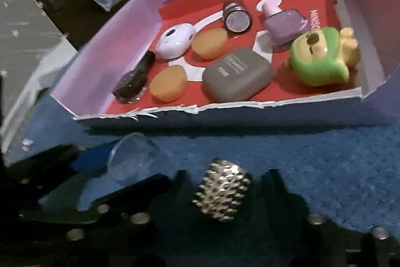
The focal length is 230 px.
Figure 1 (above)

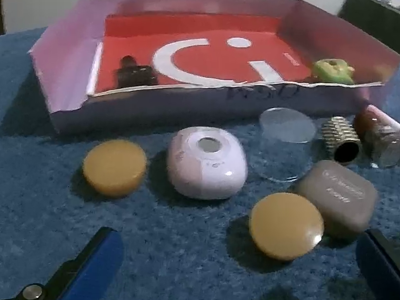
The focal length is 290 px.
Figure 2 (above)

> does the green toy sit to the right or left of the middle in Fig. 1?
right
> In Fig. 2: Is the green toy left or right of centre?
right
